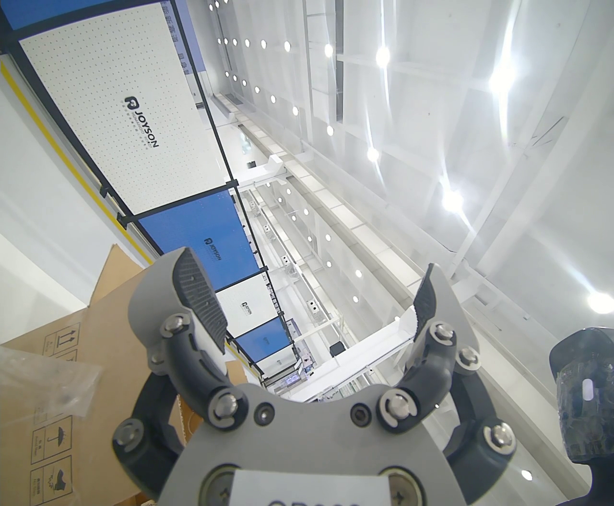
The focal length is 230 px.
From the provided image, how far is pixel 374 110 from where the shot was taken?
22.267 feet

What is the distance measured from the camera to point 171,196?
2.263 meters

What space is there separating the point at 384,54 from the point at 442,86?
1.848 m

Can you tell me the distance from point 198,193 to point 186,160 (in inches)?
13.97

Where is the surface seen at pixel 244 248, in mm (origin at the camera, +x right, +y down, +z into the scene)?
(-931, -71, 3123)

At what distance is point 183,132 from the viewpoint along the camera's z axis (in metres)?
1.962

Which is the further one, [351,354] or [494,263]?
[351,354]

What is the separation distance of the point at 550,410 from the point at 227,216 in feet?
26.741

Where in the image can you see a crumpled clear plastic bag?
[49,378]

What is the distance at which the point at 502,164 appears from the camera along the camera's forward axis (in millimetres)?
4711

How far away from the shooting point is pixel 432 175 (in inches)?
242.48

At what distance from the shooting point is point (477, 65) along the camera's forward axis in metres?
4.179

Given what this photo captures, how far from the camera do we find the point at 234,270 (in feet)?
10.849

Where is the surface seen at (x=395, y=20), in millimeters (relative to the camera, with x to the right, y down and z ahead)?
(1928, -5518, 5024)

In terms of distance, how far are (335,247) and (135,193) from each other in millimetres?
8435

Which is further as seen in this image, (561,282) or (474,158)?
(474,158)

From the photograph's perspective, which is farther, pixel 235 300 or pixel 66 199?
pixel 235 300

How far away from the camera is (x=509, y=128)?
14.079 ft
